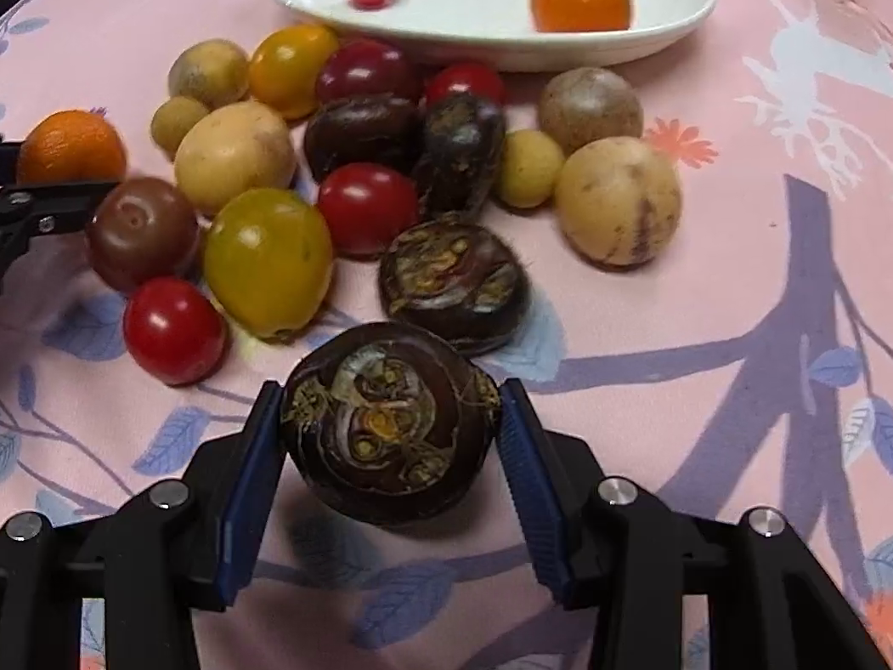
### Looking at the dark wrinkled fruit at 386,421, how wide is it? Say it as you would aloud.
Four centimetres

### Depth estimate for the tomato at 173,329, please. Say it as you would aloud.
Thirteen centimetres

